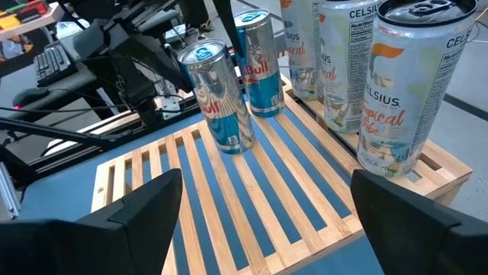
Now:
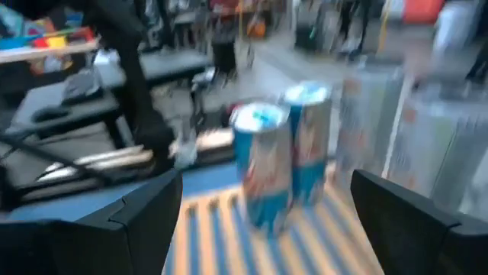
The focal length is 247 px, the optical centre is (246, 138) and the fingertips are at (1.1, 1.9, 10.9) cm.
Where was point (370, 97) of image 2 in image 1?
[302, 10]
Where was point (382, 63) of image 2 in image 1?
out of view
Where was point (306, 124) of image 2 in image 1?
[250, 44]
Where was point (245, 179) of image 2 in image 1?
[202, 108]
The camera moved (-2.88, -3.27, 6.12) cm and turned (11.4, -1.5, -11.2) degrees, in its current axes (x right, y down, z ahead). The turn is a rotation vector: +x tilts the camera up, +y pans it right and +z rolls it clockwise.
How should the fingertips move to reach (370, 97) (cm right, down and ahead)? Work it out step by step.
Same point in image 1: (302, 10)
Lens distortion: small
With the camera's turn undone = (302, 10) rotated by (-11.4, 1.5, 11.2) degrees = (322, 79)
Shift in x = 322 - 370 = -48 px
Pixels from centre = 322 - 246 = 76 px
Depth = (focal length · move right - pixels from centre · move ahead) / shift = (247 · (-2.88) - 76 · 6.12) / (-48) = (-711.36 - 465.12) / (-48) = -1176.48 / (-48) = 24.5 cm
Right of the camera ≈ 12.4 cm
Down from the camera ≈ -4.1 cm
Offset = (right, down, depth) - fingertips = (12.4, -4.1, 24.5) - (1.1, 1.9, 10.9) = (11.3, -6.0, 13.6) cm
Is that point where the fingertips would close? no
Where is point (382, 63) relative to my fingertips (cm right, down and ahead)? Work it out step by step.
Same point in image 1: out of view, so can't triangulate
Estimated depth ≈ 24.0 cm
Right of the camera = (x - centre x) · depth / focal length = (382 - 246) · 24.0 / 247 = 13.2 cm
Down from the camera = (y - centre y) · depth / focal length = (63 - 138) · 24.0 / 247 = -7.3 cm
Offset = (right, down, depth) - fingertips = (13.2, -7.3, 24.0) - (1.1, 1.9, 10.9) = (12.1, -9.2, 13.1) cm
Is that point where the fingertips would close? no
